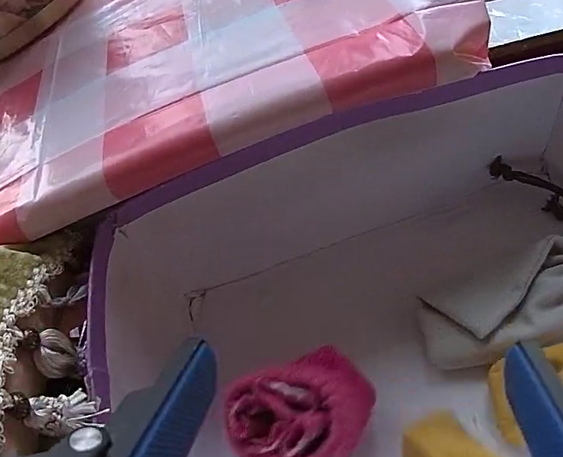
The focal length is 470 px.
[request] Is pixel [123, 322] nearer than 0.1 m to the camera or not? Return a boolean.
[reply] False
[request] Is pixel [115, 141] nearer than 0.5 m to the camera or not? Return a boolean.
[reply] True
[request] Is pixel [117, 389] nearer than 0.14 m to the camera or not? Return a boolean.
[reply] False
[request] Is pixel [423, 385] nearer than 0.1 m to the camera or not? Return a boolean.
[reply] False
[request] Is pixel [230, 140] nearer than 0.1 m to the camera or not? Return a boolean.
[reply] False
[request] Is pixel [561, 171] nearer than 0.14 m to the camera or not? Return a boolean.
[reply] False
